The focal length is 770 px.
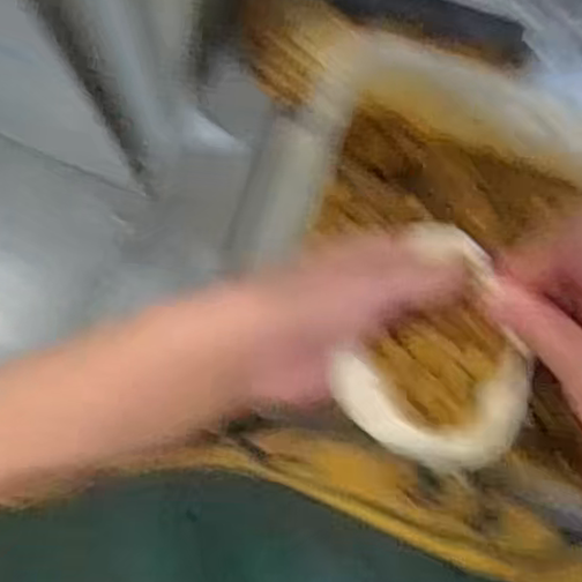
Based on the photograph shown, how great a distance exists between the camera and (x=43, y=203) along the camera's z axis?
1456 mm

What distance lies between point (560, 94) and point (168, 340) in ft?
1.00

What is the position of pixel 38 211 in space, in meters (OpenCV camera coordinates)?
(-0.480, -0.152, 1.457)

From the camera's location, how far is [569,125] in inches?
18.69

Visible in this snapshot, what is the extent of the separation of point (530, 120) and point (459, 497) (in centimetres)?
26.6

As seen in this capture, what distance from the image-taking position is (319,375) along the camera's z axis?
0.36 m

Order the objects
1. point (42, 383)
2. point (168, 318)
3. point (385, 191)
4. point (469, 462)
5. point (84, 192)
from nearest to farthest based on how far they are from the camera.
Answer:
point (42, 383) < point (168, 318) < point (469, 462) < point (385, 191) < point (84, 192)

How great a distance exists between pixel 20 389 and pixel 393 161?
0.31m

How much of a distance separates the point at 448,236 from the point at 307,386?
9.7 cm

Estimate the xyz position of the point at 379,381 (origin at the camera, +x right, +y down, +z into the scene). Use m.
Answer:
(0.041, 0.042, 0.369)

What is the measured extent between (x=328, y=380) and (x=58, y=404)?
0.418 ft

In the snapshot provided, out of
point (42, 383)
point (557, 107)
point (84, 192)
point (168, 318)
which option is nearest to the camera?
point (42, 383)

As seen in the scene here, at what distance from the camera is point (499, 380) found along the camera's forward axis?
1.194 ft

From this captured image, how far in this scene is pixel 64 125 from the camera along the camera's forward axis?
141.1 centimetres

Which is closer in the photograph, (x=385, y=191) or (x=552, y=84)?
(x=552, y=84)

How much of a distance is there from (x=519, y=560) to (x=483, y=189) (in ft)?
1.07

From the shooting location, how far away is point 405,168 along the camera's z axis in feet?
1.71

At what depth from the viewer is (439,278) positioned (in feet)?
1.20

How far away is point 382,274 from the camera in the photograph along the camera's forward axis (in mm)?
366

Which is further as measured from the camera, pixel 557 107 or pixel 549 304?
pixel 557 107

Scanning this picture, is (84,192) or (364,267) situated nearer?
(364,267)

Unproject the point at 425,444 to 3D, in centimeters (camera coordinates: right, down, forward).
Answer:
(6.2, 7.0, 36.6)

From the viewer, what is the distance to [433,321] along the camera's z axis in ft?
1.21
